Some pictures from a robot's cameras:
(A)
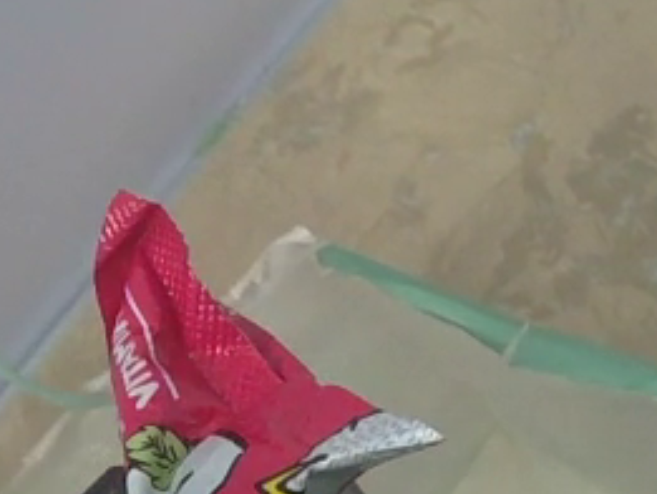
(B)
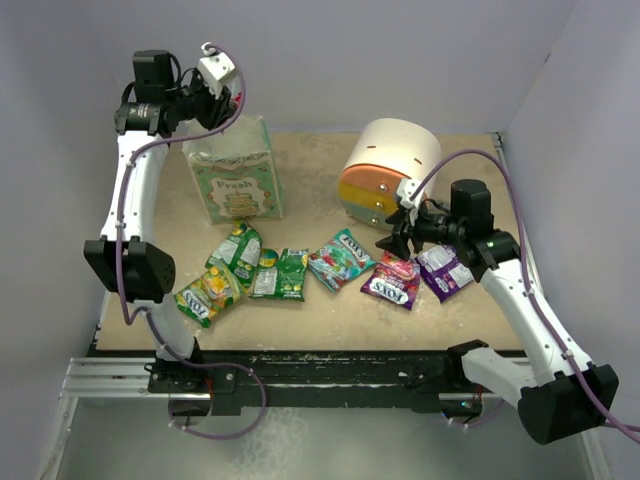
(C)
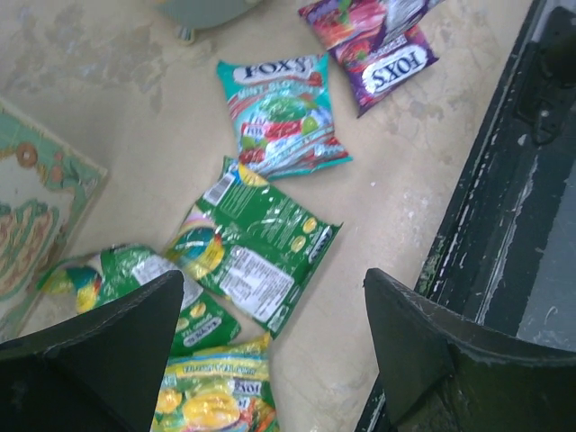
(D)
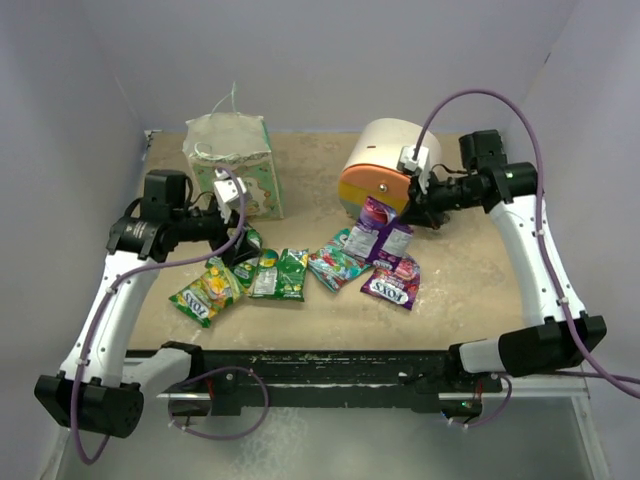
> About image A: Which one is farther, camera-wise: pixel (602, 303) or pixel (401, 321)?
Pixel (602, 303).
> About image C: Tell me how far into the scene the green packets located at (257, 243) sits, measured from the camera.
It's about 36.3 centimeters away.
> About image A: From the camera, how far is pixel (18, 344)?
It's roughly 55.2 centimeters from the lens.
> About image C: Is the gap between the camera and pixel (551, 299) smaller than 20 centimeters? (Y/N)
N
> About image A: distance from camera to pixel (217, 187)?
Depth: 56.3 centimeters.
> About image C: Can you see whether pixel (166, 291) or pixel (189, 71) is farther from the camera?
Pixel (189, 71).
